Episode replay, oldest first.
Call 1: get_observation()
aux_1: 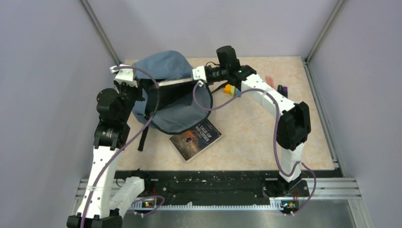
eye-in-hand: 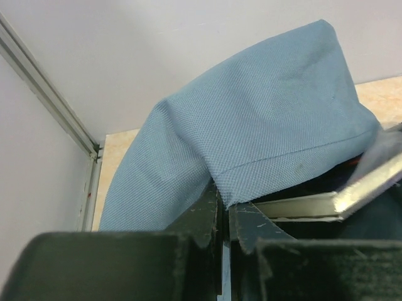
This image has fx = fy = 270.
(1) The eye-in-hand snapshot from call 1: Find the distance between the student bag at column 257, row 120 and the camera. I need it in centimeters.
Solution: 14.4 cm
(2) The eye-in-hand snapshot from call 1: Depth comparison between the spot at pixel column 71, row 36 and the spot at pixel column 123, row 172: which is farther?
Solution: The spot at pixel column 71, row 36
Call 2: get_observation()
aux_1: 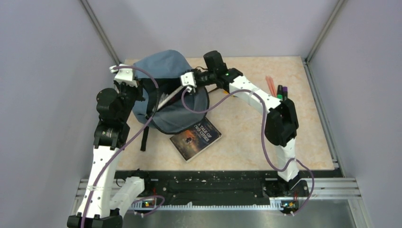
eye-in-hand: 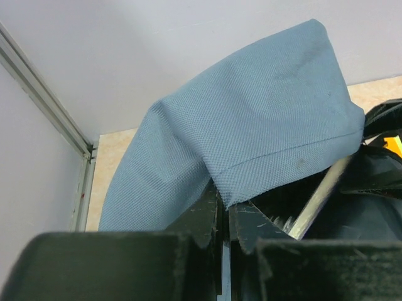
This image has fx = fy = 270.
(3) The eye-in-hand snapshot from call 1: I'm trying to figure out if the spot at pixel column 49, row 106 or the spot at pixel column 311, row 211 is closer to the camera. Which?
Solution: The spot at pixel column 311, row 211
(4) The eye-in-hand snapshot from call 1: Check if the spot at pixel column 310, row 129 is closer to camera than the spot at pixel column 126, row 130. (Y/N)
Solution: Y
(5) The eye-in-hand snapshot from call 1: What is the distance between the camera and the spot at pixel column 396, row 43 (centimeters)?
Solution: 60.9 cm
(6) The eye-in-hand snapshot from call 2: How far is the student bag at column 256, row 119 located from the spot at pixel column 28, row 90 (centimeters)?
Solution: 58.6 cm
